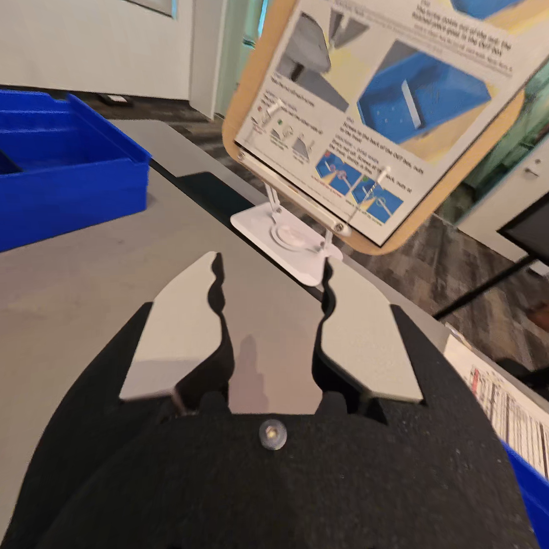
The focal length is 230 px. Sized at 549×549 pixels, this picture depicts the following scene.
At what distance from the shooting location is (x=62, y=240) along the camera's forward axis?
12.65 inches

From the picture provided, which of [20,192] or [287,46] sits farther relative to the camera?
[287,46]

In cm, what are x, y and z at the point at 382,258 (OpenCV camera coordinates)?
(94.5, -13.7, 202.3)

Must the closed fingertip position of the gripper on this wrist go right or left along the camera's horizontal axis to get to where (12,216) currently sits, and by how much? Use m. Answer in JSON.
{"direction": "left", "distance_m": 0.302}

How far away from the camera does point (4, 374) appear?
0.213 meters

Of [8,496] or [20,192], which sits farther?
[20,192]

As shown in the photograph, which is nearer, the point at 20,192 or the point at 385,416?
the point at 385,416

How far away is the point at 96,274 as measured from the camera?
305 mm

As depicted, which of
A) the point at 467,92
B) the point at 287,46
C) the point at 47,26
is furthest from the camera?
the point at 47,26

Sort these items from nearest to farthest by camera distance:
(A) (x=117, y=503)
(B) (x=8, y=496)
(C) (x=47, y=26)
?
(A) (x=117, y=503) → (B) (x=8, y=496) → (C) (x=47, y=26)

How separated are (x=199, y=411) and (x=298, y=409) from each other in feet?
0.862

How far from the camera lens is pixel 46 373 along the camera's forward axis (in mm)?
223

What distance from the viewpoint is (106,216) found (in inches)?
14.26

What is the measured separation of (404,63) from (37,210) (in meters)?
0.471

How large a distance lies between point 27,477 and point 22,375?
0.854 feet

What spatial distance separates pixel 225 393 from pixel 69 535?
0.243m

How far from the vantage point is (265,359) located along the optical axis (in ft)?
1.005

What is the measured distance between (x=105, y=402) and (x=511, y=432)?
556 millimetres

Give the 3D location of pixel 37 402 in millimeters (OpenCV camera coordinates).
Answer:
(-214, 115, 208)

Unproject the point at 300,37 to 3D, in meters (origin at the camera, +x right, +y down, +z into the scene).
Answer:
(0.035, -0.317, 0.309)

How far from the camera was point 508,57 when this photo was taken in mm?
232

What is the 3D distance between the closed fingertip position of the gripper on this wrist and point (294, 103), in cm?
29.9

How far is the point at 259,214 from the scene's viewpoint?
0.518 metres

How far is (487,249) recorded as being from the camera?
3128 millimetres

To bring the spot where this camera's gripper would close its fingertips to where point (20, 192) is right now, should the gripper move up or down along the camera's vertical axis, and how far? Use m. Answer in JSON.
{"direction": "up", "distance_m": 0.081}

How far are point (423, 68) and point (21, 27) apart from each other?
9.682 feet

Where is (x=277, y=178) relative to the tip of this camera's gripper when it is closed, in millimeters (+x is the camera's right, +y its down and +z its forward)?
(6, -136, 209)
